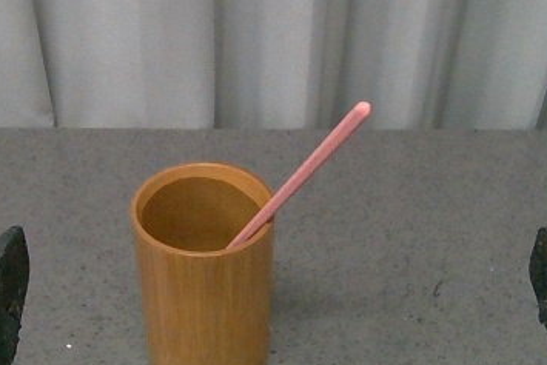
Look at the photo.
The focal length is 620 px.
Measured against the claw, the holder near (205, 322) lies left.
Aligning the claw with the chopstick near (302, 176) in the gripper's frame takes 1.3 inches to the right and 4.4 inches down.
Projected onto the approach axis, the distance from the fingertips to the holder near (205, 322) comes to 6.2 inches.
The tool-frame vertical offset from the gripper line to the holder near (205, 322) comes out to 8.1 inches down.
